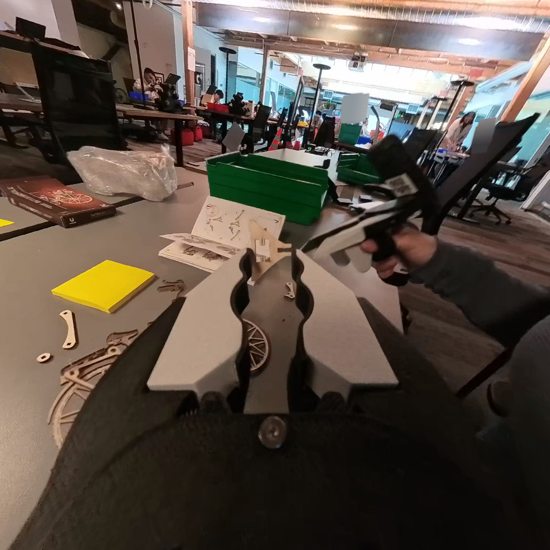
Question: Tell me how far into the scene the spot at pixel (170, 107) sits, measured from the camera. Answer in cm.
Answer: 292.5 cm.

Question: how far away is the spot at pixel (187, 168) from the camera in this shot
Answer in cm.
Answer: 83.5 cm.

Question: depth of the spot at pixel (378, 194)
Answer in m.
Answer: 0.975 m.

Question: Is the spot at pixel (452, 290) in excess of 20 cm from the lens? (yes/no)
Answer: Yes.

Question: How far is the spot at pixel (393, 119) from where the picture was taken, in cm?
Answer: 484.1 cm.

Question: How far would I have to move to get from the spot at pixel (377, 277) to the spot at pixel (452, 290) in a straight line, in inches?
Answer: 5.0 in.

